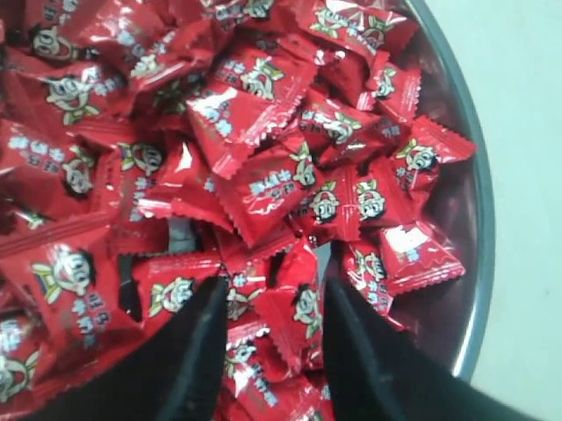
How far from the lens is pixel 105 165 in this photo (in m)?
0.13

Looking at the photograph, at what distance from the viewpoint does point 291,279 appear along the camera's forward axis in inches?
5.59

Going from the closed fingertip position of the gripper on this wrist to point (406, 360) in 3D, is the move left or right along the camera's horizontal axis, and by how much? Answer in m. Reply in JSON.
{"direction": "right", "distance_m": 0.023}

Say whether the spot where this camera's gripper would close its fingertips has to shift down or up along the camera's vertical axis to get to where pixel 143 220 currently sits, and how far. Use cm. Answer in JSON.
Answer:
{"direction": "up", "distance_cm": 2.3}

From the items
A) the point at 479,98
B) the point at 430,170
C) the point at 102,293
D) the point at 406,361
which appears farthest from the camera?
the point at 479,98

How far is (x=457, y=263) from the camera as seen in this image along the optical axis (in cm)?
16.8

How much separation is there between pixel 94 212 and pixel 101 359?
1.60 inches

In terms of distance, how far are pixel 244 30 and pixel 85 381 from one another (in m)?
0.12

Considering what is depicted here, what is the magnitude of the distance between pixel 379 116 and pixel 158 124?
7.9 cm

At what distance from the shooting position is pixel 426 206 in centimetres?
18.8

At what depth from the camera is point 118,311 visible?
11.9 centimetres

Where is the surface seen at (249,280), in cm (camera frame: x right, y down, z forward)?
(-1.0, 3.0, 14.4)

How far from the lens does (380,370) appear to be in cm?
7.3

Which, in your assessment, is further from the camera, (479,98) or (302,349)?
(479,98)

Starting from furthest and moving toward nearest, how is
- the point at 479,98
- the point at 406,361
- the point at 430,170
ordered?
the point at 479,98 > the point at 430,170 > the point at 406,361

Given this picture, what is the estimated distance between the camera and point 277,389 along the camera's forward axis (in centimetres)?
14.2

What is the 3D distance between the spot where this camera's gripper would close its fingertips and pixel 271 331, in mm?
21

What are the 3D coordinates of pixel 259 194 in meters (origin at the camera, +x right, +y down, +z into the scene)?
(-0.006, 0.001, 0.140)

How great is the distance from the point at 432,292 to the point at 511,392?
0.09 metres

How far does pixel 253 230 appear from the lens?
0.14 meters

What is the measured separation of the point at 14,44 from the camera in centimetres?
13.0

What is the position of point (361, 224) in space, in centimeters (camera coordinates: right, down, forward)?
(3.3, 1.3, 17.3)

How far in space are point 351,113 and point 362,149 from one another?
0.02m

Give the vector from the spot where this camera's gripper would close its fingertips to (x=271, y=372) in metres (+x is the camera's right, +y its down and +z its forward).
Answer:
(-0.002, 0.027, 0.021)

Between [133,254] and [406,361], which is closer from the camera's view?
[406,361]

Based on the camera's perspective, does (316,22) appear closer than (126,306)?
No

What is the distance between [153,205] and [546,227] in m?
0.22
